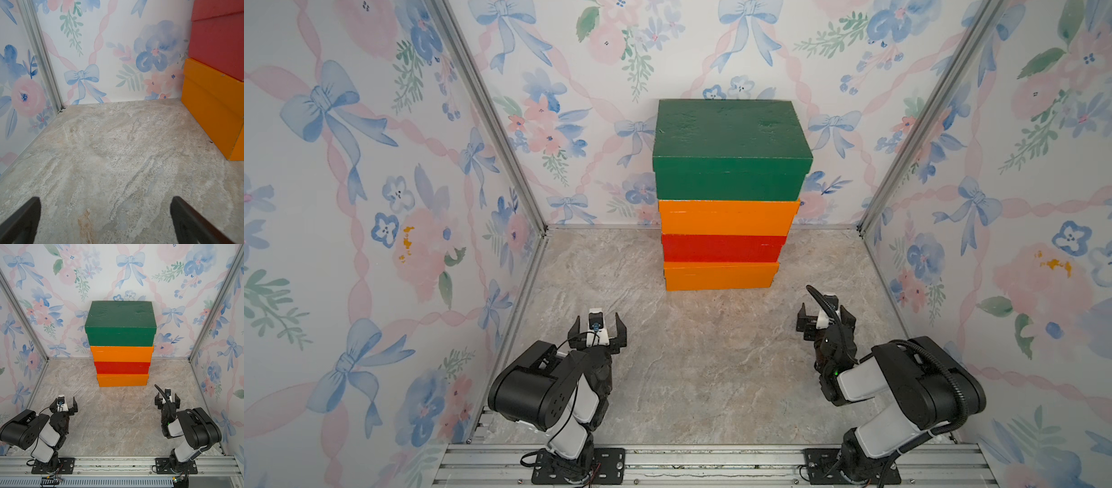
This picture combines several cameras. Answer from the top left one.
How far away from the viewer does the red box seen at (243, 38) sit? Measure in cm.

Approx. 18.2 centimetres.

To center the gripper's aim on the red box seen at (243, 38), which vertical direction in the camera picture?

Up.

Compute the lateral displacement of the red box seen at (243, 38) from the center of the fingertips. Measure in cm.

Right 18.3 centimetres.

